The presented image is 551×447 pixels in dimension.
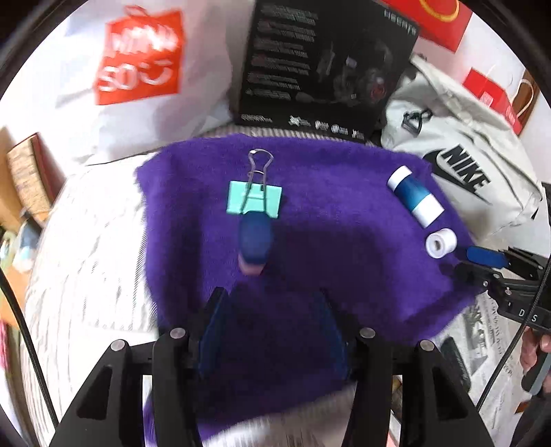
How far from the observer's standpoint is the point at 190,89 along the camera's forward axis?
0.154 meters

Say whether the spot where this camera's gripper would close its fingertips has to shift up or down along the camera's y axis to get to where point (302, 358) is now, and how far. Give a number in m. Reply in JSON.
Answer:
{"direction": "down", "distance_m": 0.043}

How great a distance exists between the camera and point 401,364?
2.37 inches

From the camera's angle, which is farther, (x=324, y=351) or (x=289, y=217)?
(x=289, y=217)

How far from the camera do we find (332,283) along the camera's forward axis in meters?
0.154

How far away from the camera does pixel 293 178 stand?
0.676 ft

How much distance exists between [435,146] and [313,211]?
9.60 inches

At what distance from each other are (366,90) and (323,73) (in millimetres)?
67

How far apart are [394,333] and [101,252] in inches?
9.96

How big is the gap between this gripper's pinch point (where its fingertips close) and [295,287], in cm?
2.4

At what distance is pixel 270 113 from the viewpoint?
0.808 feet

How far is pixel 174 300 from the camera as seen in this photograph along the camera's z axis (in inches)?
4.13

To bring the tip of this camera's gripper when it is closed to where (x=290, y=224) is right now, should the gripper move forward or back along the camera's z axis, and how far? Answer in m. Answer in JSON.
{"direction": "forward", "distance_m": 0.046}

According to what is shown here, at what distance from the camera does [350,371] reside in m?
0.061

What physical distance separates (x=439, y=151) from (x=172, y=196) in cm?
35.3

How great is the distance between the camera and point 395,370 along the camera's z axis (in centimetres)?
6.1

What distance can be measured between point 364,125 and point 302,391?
0.336 m

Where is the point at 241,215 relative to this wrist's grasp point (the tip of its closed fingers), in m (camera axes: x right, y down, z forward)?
(-0.025, -0.054, 0.041)

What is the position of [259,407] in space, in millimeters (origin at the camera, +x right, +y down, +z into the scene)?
(-8, 105, 101)

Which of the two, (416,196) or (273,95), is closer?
(416,196)

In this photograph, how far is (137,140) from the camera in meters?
0.175

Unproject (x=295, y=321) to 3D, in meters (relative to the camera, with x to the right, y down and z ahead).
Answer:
(0.015, 0.056, 0.134)

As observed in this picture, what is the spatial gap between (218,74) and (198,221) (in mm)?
164

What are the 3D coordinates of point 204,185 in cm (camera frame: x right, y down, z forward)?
(-5.9, -4.6, 17.2)

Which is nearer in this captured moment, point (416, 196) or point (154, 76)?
point (154, 76)

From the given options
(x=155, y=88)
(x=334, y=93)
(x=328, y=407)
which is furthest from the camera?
(x=334, y=93)

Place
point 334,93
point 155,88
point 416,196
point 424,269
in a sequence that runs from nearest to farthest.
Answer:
point 155,88, point 424,269, point 416,196, point 334,93
